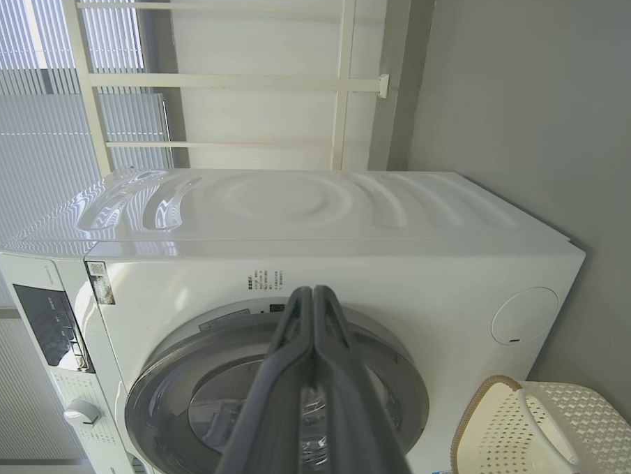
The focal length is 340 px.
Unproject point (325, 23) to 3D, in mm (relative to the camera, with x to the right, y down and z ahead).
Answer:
(31, -666, 1073)

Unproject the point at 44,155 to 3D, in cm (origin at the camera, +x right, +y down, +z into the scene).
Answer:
(-99.2, -29.9, 119.8)

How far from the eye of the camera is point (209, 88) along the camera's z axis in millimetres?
1112

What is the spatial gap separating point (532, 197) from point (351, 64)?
794 millimetres

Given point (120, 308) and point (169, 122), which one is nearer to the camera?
point (120, 308)

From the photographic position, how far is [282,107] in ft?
3.846

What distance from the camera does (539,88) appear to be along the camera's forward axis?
0.598 metres

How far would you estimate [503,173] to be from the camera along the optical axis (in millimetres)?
696

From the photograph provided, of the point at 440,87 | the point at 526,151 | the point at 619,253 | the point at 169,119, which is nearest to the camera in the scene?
the point at 619,253

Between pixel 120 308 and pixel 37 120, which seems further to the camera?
pixel 37 120

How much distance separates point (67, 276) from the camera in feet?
1.241

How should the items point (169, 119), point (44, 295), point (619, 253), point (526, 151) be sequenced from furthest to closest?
point (169, 119) → point (526, 151) → point (619, 253) → point (44, 295)

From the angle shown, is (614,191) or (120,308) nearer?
(120,308)

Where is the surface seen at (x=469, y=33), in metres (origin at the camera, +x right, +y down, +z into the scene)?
(0.361, -0.479, 0.816)

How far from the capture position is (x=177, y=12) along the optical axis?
1002 millimetres

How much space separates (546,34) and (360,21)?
26.94 inches

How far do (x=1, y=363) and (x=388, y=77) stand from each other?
215.1 cm

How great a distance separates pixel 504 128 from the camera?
69.8cm

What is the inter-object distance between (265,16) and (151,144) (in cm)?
54.9

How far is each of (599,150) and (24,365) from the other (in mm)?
2261

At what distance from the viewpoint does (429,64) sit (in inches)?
40.56

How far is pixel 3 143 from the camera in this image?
1163mm

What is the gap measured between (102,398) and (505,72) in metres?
0.893
